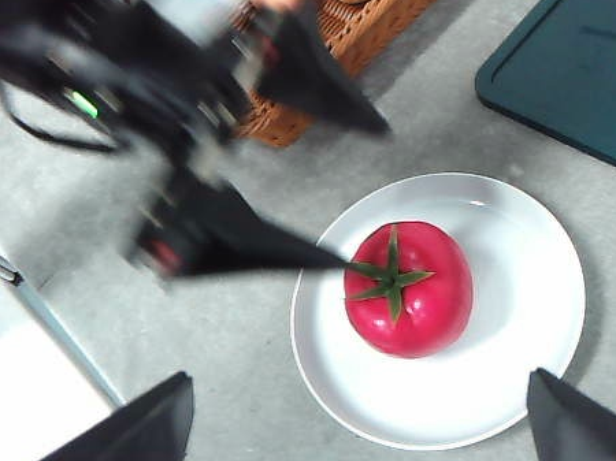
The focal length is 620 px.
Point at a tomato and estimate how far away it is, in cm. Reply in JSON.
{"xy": [408, 285], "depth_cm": 34.1}
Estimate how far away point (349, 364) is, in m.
0.395
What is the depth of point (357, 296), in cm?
34.7
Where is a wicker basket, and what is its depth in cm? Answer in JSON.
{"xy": [356, 30], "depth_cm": 45.6}
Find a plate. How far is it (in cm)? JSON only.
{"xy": [448, 400], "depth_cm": 36.4}
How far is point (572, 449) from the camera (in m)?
0.100
